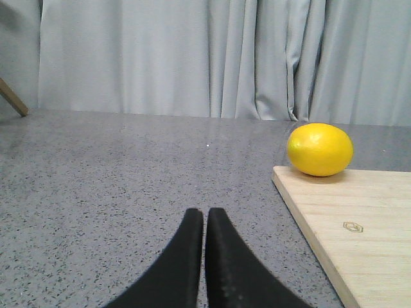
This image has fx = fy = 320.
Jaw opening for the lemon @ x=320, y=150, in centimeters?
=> around 8 centimetres
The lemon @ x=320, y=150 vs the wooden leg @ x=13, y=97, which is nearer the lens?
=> the lemon
